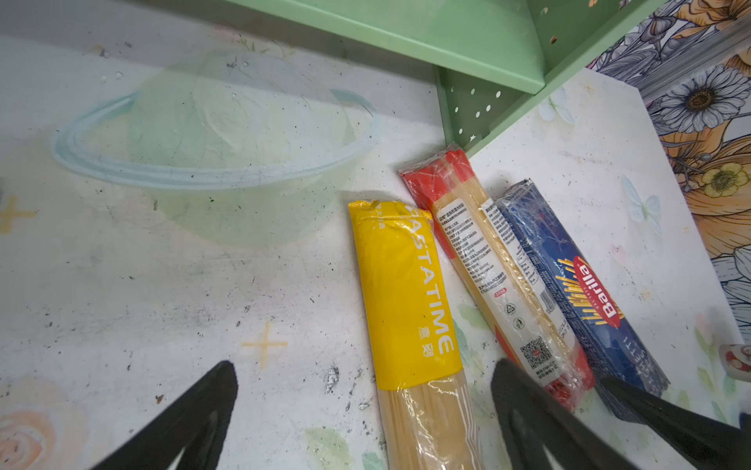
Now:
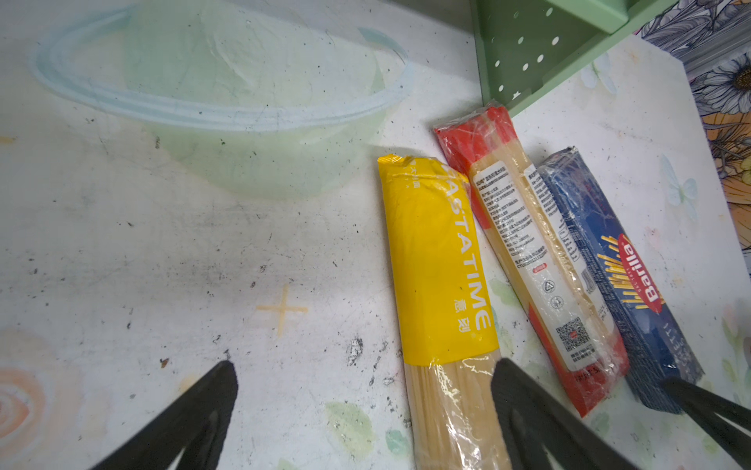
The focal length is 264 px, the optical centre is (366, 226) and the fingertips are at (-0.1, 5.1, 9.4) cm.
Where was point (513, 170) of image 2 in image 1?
[471, 205]
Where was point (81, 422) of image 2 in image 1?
[86, 456]
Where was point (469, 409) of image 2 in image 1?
[435, 428]
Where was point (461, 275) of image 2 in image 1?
[425, 304]
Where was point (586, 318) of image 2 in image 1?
[547, 336]
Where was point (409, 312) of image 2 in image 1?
[378, 341]
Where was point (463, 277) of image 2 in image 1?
[426, 306]
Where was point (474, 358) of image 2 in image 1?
[438, 380]
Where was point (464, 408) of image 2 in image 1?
[430, 428]
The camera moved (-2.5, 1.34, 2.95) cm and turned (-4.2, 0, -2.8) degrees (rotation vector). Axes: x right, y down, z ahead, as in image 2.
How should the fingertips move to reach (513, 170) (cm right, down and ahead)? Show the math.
Same point in image 1: (471, 205)
Lens distortion: small
Corrected for the turn = (471, 205) rotated by (4.2, 0, 2.8) degrees = (473, 191)
Parallax in x = 473 - 513 = -40 px
Pixels from centre = 473 - 366 = 107 px
Depth = (focal length · move right - pixels from centre · move ahead) / parallax = (264 · (-2.5) - 107 · 2.95) / (-40) = (-660 - 315.65) / (-40) = -975.65 / (-40) = 24.4 cm
Right of the camera ≈ 13.7 cm
Down from the camera ≈ -4.8 cm
From the fingertips = (right, down, depth) - fingertips = (13.7, -4.8, 24.4) - (-0.1, 5.1, 9.4) = (13.8, -9.9, 15.0) cm
Between the fingers? no
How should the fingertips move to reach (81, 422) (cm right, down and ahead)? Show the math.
Same point in image 1: (86, 456)
Lens distortion: small
Corrected for the turn = (86, 456) rotated by (4.2, 0, 2.8) degrees = (92, 411)
Parallax in x = 92 - 81 = 11 px
Pixels from centre = 92 - 366 = -274 px
Depth = (focal length · move right - pixels from centre · move ahead) / parallax = (264 · (-2.5) - (-274) · 2.95) / 11 = (-660 - (-808.3)) / 11 = 148.3 / 11 = 13.5 cm
Right of the camera ≈ -14.6 cm
Down from the camera ≈ 9.4 cm
From the fingertips = (right, down, depth) - fingertips = (-14.6, 9.4, 13.5) - (-0.1, 5.1, 9.4) = (-14.5, 4.3, 4.1) cm
Between the fingers? no
